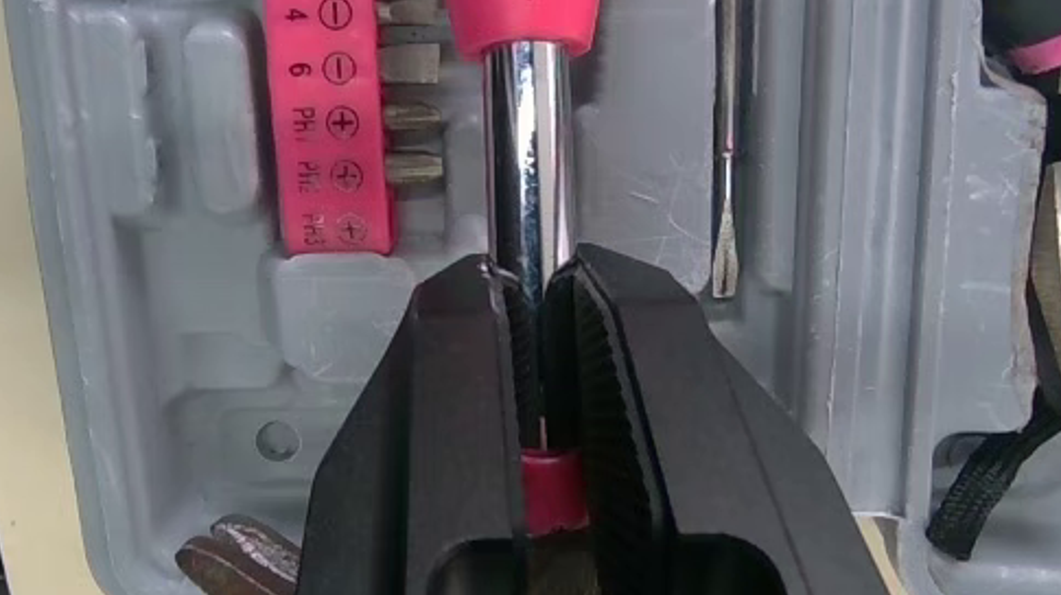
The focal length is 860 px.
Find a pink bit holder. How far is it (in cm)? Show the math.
Pixel: (329, 92)
Edge pixels: (270, 96), (383, 87)
Size in the image = sqrt((383 - 270)^2 + (96 - 87)^2) = 113 px
Real size ≈ 1.7 cm
Depth = focal length * real size / size in the image = 860 * 1.7 / 113 = 12.9 cm
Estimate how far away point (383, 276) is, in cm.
13.0
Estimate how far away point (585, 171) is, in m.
0.127
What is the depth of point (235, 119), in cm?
12.8
